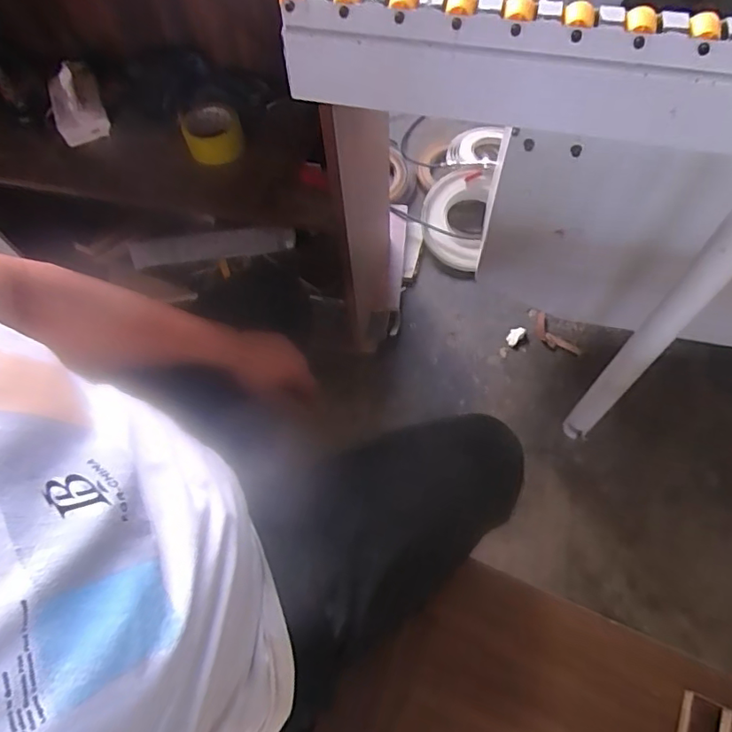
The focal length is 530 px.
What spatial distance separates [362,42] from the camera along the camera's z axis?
0.477m

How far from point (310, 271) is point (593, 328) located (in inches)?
27.58

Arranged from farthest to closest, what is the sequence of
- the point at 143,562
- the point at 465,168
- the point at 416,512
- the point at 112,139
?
1. the point at 465,168
2. the point at 112,139
3. the point at 416,512
4. the point at 143,562

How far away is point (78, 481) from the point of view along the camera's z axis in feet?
1.004

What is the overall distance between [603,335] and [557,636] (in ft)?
2.671

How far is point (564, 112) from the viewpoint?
1.589 ft

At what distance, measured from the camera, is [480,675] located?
2.137 feet

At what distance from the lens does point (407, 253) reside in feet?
4.543

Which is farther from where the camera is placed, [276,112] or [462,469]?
[276,112]

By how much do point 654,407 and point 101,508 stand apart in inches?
42.86

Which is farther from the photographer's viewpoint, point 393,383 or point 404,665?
point 393,383

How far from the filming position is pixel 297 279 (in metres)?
1.261

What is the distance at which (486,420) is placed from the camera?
677 mm

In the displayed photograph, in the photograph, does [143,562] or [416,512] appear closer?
[143,562]

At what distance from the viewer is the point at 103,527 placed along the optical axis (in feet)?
0.968

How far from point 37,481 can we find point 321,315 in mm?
1013

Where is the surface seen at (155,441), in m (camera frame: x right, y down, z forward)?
(-0.160, 0.058, 0.401)

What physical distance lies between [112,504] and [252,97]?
915 mm

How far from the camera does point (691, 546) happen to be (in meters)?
1.027

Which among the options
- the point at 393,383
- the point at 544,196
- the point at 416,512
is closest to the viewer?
the point at 416,512

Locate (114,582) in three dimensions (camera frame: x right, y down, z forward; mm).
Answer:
(-136, 118, 286)

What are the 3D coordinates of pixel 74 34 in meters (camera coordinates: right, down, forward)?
(-0.553, -0.631, 1.000)

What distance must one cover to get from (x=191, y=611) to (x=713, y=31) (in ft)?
1.935
